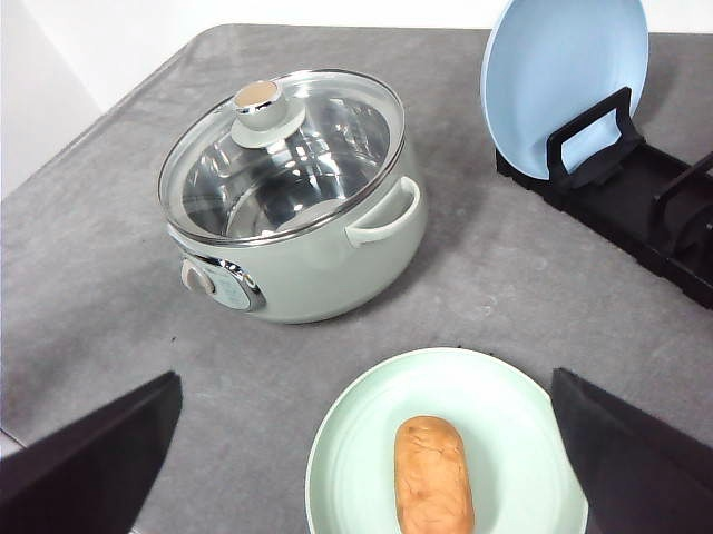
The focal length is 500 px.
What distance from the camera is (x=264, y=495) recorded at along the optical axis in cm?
40.6

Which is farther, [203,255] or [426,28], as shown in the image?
[426,28]

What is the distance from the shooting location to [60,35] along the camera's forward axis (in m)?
1.33

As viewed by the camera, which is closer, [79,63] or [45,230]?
[45,230]

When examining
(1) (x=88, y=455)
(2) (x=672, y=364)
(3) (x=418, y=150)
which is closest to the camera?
(1) (x=88, y=455)

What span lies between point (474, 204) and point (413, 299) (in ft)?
0.45

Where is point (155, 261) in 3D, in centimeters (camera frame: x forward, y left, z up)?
(61.5, 25.6, 0.5)

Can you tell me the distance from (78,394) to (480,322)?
40.8 cm

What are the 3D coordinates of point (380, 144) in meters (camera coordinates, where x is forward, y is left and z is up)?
(0.485, -0.014, 0.117)

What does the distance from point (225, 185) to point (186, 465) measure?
0.880ft

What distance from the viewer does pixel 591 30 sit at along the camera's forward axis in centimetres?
50.2

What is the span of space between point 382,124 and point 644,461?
42.0 centimetres

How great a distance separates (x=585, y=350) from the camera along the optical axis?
0.42m

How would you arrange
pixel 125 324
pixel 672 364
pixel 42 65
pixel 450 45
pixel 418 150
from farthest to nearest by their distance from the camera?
pixel 42 65 → pixel 450 45 → pixel 418 150 → pixel 125 324 → pixel 672 364

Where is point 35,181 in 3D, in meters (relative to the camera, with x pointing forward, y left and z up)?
(0.809, 0.529, 0.134)

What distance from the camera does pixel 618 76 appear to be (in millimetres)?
523

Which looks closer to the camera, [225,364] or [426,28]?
[225,364]

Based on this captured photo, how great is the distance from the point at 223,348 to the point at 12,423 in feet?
0.75

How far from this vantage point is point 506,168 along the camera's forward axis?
55.8 centimetres

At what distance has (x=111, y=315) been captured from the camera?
22.69 inches

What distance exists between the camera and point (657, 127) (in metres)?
0.56

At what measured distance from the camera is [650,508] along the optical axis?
0.08 metres

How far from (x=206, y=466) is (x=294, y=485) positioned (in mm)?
84
